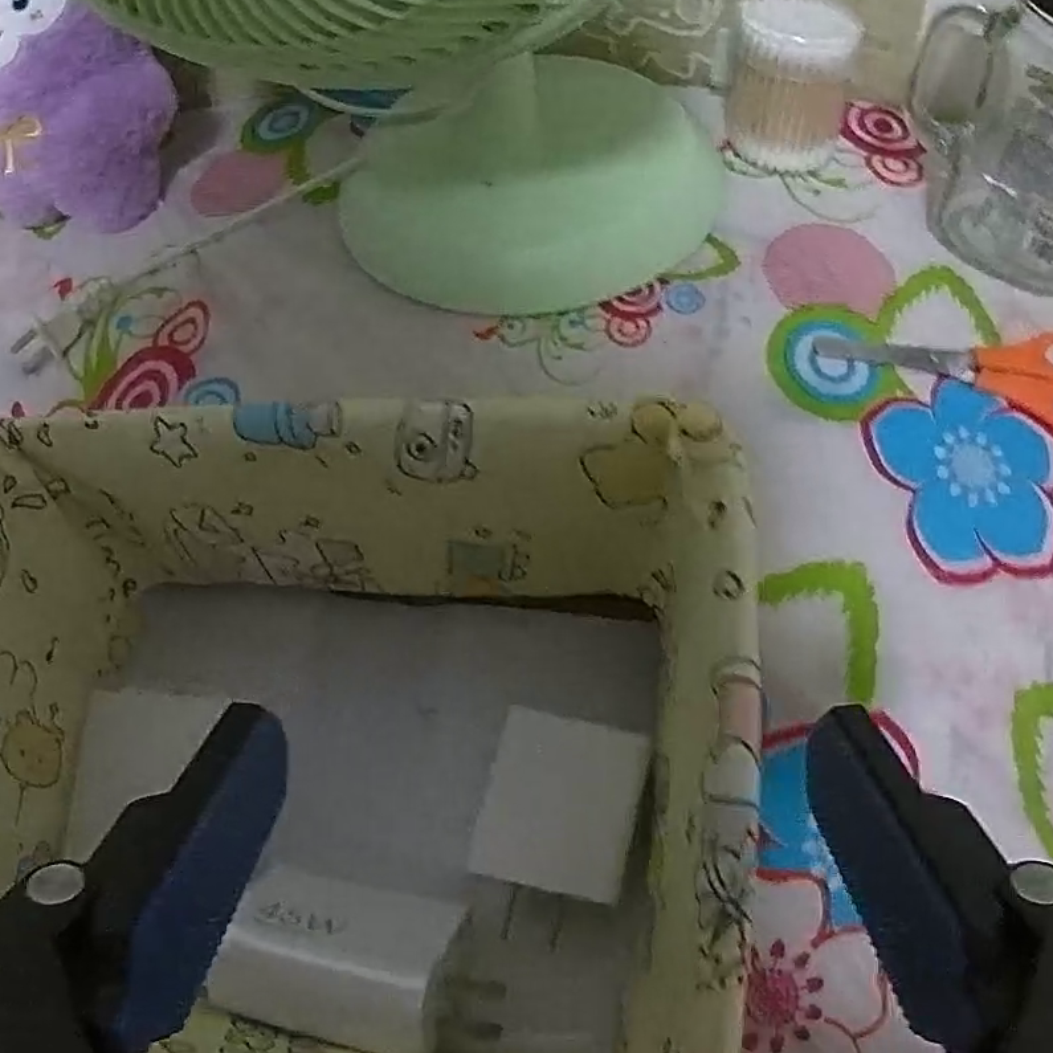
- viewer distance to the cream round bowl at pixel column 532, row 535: Not found
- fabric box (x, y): column 711, row 578
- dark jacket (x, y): Not visible
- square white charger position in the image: column 572, row 803
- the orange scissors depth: 0.29 m
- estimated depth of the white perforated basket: Not visible
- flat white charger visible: Yes
